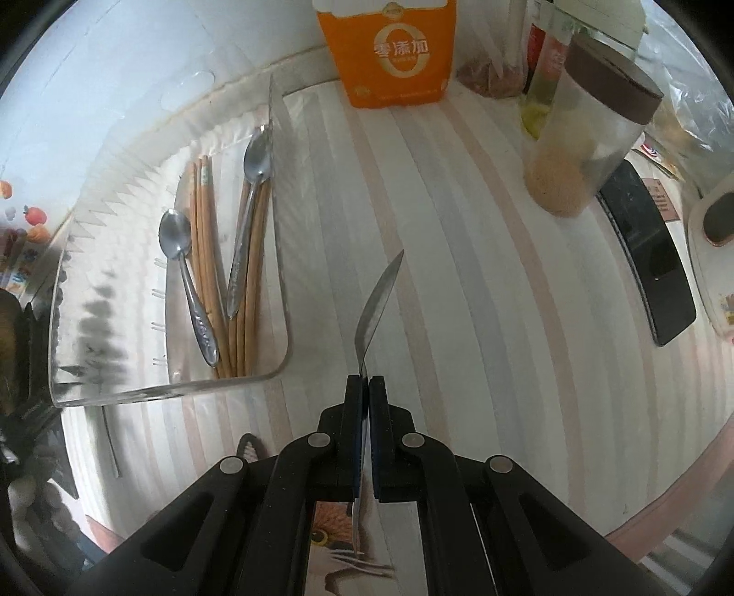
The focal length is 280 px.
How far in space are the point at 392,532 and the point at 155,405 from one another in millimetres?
215

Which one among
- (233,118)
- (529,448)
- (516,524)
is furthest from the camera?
(233,118)

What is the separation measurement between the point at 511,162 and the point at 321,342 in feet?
0.635

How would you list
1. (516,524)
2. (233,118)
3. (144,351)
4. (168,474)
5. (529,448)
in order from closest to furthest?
(516,524), (529,448), (168,474), (144,351), (233,118)

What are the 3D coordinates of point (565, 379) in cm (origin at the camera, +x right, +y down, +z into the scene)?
(12.3, 4.2, 14.0)

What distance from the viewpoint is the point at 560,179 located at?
135 millimetres

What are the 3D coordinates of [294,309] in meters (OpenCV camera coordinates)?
(-0.046, -0.002, 0.181)

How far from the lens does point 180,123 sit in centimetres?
22.6

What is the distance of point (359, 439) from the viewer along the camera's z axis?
8.1 centimetres

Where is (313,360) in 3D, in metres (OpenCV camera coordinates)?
(-0.032, 0.030, 0.171)

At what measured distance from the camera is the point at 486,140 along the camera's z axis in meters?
0.184

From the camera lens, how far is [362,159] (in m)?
0.198

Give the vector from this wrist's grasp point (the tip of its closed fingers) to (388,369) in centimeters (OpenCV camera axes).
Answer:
(1.2, -0.3, 3.3)

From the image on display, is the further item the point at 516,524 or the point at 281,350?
the point at 281,350

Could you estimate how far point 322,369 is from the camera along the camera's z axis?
0.169 meters

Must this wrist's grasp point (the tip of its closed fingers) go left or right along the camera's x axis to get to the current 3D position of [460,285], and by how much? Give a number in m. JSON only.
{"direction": "right", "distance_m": 0.056}

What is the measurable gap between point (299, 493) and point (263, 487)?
15mm

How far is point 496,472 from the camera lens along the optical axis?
6.1 cm

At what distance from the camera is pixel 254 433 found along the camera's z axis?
0.168 metres

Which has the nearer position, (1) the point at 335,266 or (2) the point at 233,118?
(1) the point at 335,266

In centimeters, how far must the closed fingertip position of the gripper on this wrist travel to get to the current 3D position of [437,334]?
5.7

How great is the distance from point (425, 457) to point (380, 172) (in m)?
0.189

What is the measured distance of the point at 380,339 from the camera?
0.166m

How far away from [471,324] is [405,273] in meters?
0.051

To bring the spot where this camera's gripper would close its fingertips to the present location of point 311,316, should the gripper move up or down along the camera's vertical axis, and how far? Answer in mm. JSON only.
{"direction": "up", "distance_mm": 34}

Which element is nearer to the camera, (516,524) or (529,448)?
(516,524)

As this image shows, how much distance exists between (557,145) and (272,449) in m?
0.261
